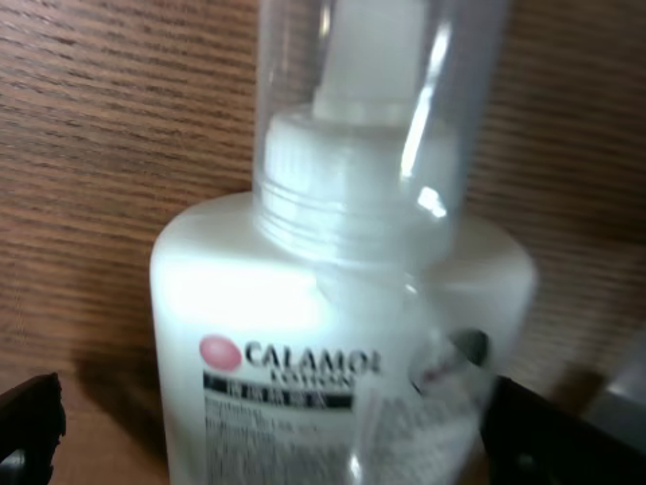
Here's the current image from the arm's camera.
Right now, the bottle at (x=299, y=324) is 3.8 centimetres from the gripper tips.
